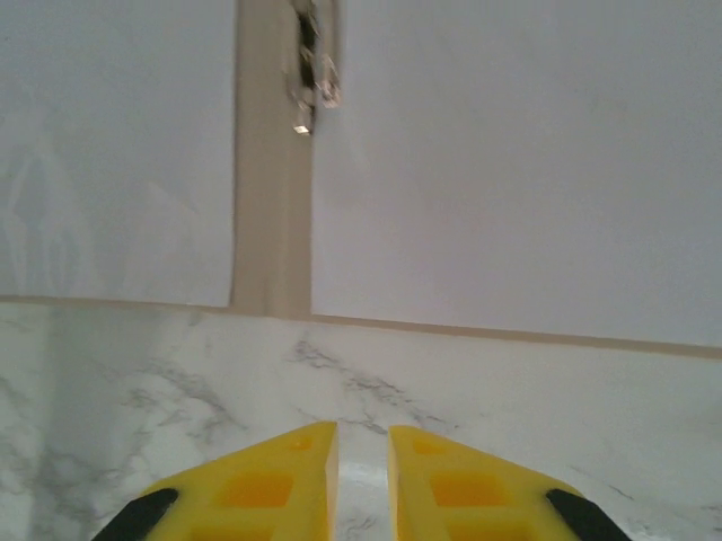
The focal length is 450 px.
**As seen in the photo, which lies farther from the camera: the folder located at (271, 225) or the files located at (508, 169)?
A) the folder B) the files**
A

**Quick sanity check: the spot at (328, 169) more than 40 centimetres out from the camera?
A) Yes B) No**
B

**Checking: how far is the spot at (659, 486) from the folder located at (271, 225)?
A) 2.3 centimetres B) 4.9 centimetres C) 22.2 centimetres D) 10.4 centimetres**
C

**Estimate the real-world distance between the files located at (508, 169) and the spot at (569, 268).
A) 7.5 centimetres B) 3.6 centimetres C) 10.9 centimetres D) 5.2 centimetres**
D

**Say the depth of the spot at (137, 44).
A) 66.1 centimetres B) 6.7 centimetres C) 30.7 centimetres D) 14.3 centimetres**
C

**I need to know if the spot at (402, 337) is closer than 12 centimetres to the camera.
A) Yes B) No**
B

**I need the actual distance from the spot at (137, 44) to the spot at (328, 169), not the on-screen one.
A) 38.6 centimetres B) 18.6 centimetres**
B

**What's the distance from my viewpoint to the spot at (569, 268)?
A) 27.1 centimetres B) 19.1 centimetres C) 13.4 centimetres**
B

